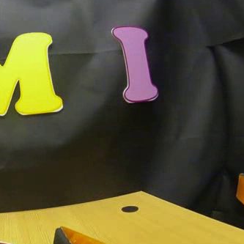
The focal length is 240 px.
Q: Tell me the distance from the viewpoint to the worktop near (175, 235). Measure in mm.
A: 484 mm from the camera.
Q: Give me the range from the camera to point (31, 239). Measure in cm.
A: Close to 43.8 cm.
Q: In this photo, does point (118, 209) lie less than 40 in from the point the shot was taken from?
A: yes
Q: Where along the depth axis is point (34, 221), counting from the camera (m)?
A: Around 0.544 m.
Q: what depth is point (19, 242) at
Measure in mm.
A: The depth is 419 mm.
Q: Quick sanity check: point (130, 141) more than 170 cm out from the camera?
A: no
